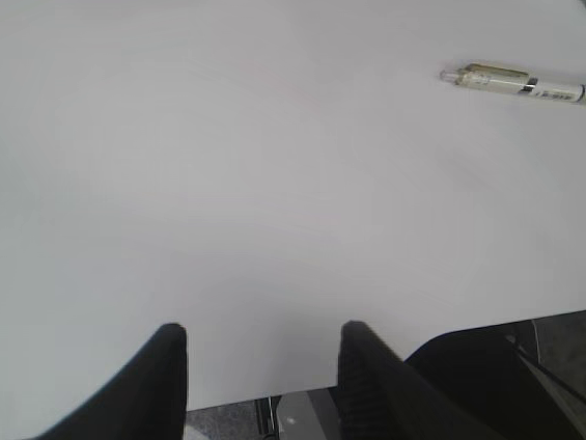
Which side of the fingers is the cream pen at <513, 82> on, and how far over? Use cm. Round it. -> 17cm right
Which vertical way does the arm shift, in its camera's picture, to aim straight at the cream pen at <513, 82>? -> up
How far in front of the end effector tip, along its axis, is the cream pen at <513, 82>? Use cm. Round it. -> about 25cm
